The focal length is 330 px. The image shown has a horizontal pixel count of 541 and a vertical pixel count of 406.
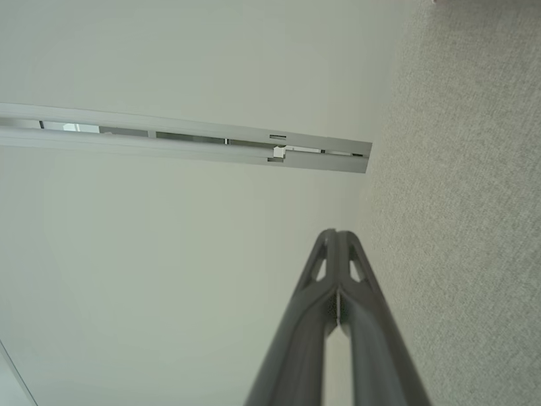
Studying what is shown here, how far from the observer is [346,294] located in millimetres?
76

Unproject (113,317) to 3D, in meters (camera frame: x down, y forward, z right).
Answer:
(0.306, 0.929, -0.409)

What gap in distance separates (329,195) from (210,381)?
727 millimetres

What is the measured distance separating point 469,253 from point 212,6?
62.1 centimetres

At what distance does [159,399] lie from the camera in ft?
3.595

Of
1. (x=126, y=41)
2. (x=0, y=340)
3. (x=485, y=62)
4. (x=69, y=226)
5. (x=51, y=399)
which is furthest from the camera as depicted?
(x=51, y=399)

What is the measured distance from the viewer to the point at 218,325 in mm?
946

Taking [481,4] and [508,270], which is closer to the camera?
[508,270]

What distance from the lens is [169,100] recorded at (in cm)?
69.4

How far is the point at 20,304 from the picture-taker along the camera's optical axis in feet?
2.999

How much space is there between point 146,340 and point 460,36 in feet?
3.362

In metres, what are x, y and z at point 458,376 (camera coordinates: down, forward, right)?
(0.108, 0.181, 0.115)

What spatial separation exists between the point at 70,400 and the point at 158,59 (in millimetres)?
1093

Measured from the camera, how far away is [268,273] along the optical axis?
877mm

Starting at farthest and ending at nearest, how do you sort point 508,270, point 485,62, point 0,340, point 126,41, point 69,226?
1. point 0,340
2. point 69,226
3. point 126,41
4. point 485,62
5. point 508,270

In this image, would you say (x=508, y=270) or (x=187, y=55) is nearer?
(x=508, y=270)

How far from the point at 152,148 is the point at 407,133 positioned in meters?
0.563

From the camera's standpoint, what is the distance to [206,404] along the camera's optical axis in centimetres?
111.6

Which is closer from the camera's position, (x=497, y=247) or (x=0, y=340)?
(x=497, y=247)

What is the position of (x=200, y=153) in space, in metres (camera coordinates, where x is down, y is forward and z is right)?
(-0.101, 0.712, -0.140)

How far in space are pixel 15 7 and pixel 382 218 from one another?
722 mm

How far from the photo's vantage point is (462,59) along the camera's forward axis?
199 mm

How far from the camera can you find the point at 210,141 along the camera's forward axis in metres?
0.714
